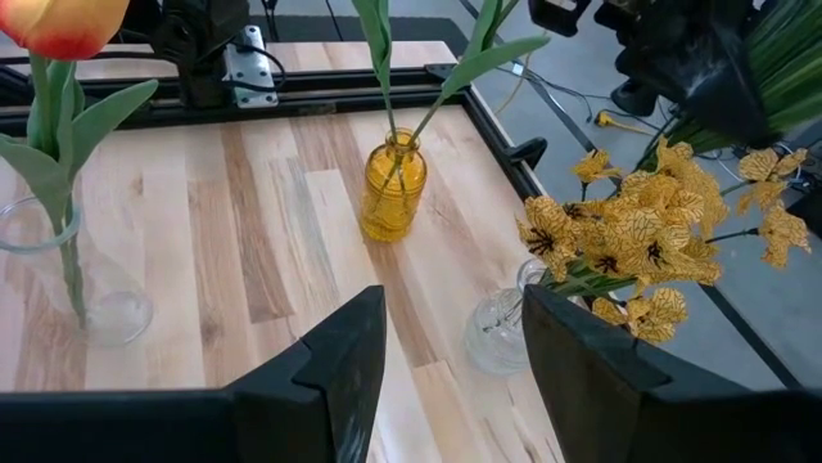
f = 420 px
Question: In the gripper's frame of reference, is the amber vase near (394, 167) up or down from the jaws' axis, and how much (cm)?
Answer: You'd move 3.1 cm down.

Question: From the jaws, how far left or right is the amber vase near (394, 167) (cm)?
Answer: 3.5 cm to the left, approximately.

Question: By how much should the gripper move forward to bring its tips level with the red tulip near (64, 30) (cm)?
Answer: I'd say 6.8 cm.

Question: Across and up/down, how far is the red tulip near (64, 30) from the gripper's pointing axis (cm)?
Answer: Go 13.8 cm to the left and 7.2 cm up.

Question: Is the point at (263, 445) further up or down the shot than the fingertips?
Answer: The point at (263, 445) is further down in the shot.

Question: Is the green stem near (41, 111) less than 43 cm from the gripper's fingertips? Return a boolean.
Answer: true

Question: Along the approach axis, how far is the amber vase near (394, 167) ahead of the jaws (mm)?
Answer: I'd say 324 mm.

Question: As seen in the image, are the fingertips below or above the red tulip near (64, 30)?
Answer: The fingertips appear below the red tulip near (64, 30) in the image.

